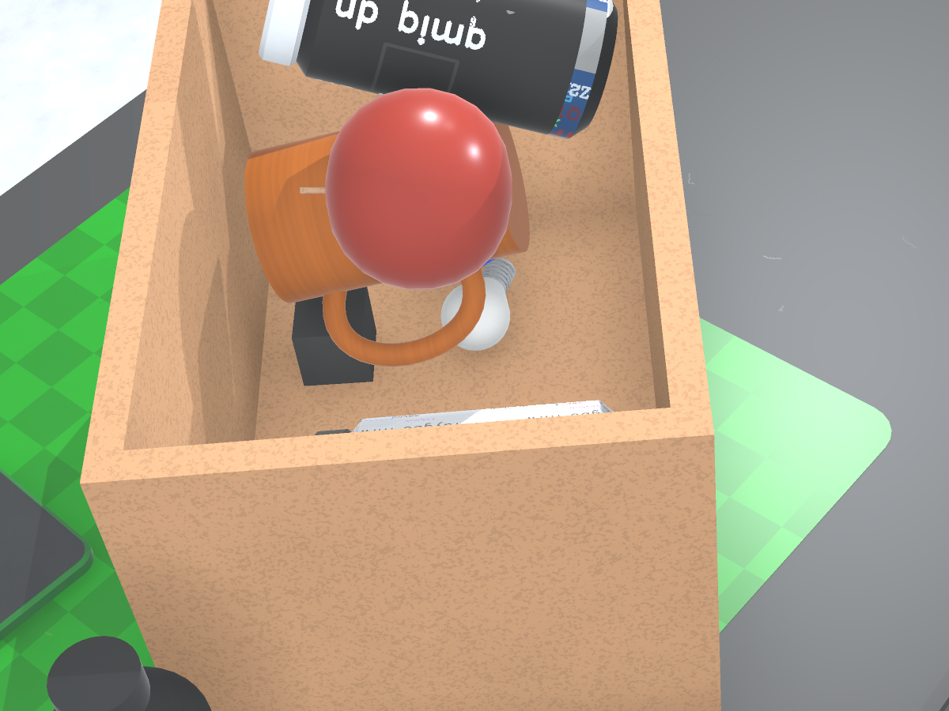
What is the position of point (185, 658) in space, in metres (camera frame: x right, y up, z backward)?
(-0.102, -0.107, -0.673)

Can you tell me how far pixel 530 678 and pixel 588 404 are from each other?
0.106 meters

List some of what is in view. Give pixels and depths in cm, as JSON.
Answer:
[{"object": "bulb", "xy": [493, 309], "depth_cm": 83.2}]

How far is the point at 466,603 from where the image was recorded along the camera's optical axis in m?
0.650

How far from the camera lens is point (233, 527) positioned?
0.618 m

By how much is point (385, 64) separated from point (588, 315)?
180mm

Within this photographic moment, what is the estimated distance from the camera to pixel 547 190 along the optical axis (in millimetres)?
898

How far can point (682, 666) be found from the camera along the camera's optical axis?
2.230 feet

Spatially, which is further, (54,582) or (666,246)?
(54,582)

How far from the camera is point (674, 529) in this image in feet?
2.039

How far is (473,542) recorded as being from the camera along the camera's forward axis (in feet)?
2.052

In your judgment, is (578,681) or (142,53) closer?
(578,681)

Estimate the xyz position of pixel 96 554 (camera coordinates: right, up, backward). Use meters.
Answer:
(-0.159, -0.084, -0.800)

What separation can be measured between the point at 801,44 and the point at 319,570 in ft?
1.538

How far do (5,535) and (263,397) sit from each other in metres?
0.127

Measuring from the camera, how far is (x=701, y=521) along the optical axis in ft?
2.029

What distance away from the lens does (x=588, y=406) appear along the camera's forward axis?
0.715 meters
